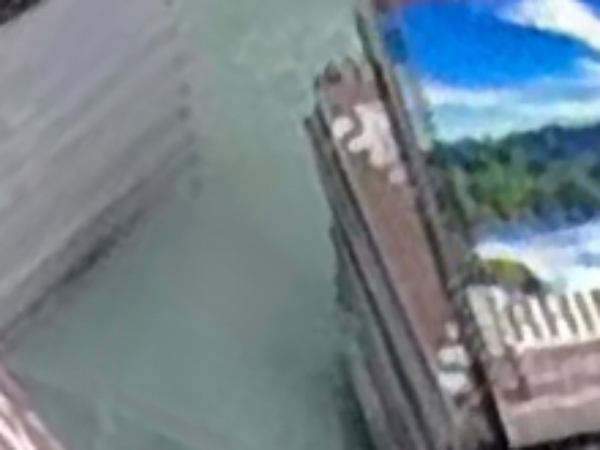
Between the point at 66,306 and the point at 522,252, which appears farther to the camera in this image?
the point at 66,306

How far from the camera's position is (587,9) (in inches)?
23.38

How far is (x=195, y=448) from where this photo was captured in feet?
2.115

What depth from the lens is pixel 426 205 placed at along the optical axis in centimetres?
53.5

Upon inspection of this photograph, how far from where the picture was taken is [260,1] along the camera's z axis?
0.882 metres

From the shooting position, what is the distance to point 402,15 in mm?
597

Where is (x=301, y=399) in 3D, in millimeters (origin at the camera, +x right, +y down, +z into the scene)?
(0, 61, 651)

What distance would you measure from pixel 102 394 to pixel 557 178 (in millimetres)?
206

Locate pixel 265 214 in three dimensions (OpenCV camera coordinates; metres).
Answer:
(-0.013, -0.004, 0.717)

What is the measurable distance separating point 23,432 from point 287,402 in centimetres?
29.9

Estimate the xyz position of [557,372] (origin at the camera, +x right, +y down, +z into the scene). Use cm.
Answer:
(6.6, 3.7, 47.6)

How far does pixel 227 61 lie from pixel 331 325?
211mm

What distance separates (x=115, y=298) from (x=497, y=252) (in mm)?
224

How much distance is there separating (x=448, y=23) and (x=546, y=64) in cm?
3.7

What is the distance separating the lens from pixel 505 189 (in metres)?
0.533

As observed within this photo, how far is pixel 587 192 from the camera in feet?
1.745

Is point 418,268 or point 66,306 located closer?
point 418,268

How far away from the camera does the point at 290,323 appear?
26.53 inches

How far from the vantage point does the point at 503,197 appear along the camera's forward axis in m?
0.530

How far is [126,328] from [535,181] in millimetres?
206
